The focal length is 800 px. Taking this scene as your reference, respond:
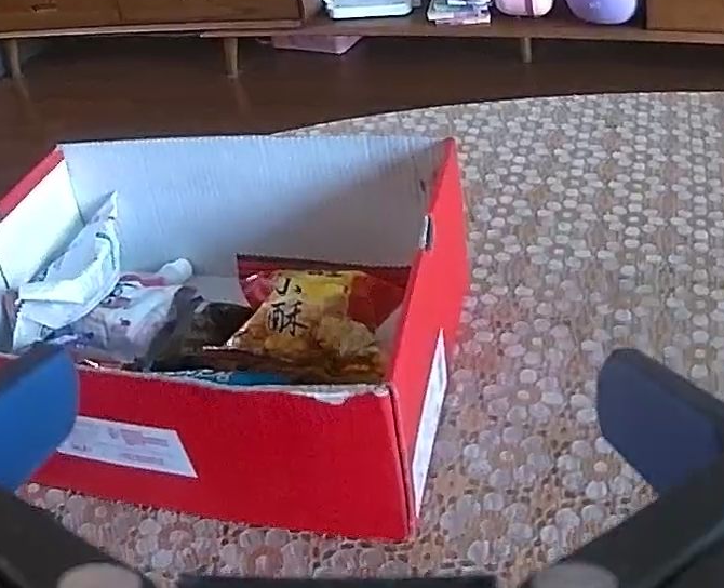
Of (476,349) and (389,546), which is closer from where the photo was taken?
(389,546)

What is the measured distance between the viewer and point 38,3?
85.72 inches

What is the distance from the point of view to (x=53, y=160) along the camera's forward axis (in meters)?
0.53

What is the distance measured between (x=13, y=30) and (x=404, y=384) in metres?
2.40

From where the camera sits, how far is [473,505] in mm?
387

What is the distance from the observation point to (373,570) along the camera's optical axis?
364 millimetres

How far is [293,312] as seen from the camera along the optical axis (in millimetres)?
422

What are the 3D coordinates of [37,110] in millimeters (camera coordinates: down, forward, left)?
(-517, 2192, 957)

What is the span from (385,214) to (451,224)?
0.228 feet

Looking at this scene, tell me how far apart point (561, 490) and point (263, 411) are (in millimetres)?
160

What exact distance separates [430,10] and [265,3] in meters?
0.43

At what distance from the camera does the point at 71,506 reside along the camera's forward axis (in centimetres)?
41.1

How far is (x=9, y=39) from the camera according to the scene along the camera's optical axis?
7.649 ft

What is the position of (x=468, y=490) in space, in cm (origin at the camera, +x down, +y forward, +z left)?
(9.9, 39.4, -5.3)

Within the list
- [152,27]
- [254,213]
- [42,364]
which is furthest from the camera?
[152,27]

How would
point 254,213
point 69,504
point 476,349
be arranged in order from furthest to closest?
point 254,213 > point 476,349 > point 69,504

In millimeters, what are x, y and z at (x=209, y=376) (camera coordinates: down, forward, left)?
(44, 411, 78)

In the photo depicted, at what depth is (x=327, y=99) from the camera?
6.366 ft

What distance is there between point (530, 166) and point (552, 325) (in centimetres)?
19.5

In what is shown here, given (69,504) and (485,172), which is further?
(485,172)

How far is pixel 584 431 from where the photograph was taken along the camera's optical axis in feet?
1.35

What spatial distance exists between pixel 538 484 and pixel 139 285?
0.939 feet

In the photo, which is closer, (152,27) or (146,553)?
(146,553)
